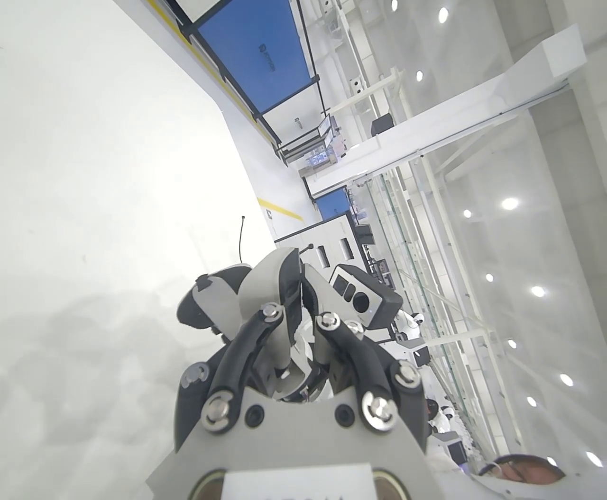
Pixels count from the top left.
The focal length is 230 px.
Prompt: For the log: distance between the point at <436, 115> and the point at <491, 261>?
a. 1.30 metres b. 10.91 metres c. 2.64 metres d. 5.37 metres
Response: c

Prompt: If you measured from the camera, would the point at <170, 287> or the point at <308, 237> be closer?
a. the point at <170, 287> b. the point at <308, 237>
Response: a

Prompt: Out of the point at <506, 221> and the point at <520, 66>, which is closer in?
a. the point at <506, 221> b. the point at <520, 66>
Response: b

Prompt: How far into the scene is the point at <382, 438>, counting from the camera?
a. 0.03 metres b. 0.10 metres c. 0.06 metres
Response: c

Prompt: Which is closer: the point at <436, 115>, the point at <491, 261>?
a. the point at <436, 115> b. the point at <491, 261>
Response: a

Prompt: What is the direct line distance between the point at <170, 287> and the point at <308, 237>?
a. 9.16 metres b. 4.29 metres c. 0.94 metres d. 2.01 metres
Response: c

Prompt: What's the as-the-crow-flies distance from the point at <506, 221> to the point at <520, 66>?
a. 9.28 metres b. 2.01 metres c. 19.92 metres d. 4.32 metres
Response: b

